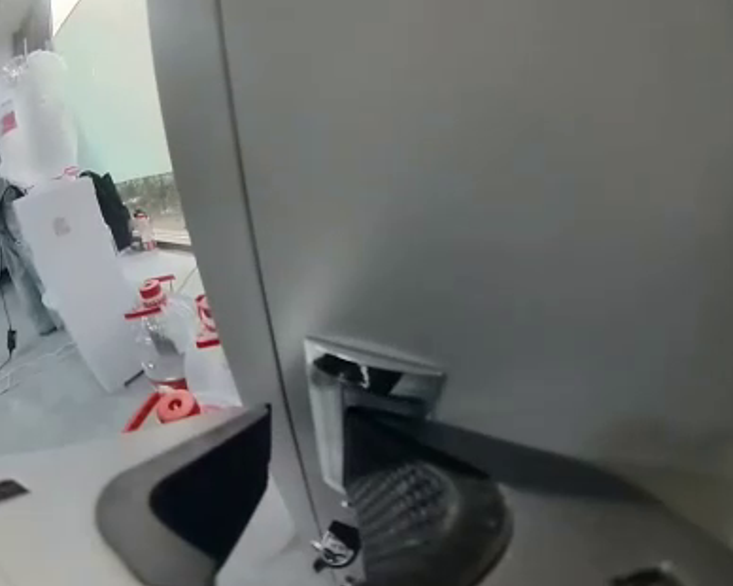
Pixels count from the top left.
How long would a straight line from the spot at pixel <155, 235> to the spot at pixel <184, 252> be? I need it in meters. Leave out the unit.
0.271
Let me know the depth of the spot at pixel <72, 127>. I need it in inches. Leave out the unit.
22.7
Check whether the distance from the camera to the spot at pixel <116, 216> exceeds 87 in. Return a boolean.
false
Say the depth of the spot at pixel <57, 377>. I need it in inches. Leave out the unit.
33.9
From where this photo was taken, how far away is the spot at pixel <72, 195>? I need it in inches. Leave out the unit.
23.4
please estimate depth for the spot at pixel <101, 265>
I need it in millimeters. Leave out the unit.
750
